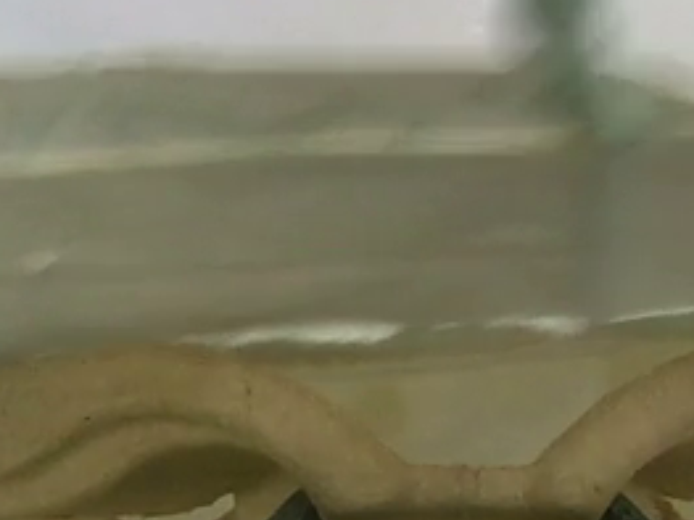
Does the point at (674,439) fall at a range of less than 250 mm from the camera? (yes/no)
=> yes
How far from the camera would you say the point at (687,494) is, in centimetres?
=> 14.0 cm
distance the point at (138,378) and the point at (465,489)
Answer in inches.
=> 1.6 in
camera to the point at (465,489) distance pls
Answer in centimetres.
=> 11.7 cm
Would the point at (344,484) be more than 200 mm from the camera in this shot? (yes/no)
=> no
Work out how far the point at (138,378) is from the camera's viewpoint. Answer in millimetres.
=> 127 mm
